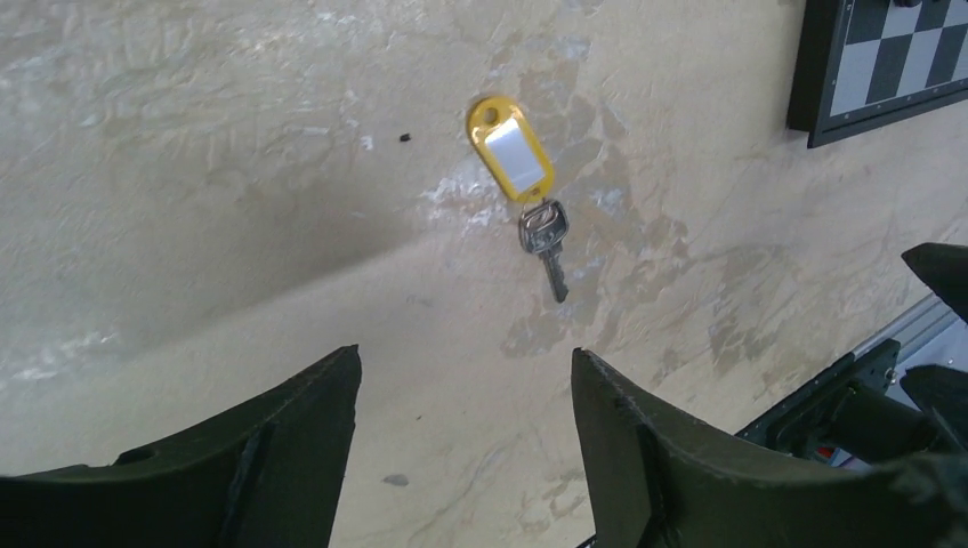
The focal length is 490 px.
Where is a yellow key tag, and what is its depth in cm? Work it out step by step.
Location: (502, 136)
Endpoints: (485, 164), (535, 135)
Span in pixels = √((535 - 485)² + (164 - 135)²) = 58 px
Physical span ≈ 2.3 cm
Distance from the camera = focal length · physical span / span in pixels = 490 · 2.3 / 58 = 19.4 cm
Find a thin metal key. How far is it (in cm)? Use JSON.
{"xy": [542, 225], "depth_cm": 21.9}
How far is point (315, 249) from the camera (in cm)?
17.3
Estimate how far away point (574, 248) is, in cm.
23.6
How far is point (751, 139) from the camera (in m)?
0.28
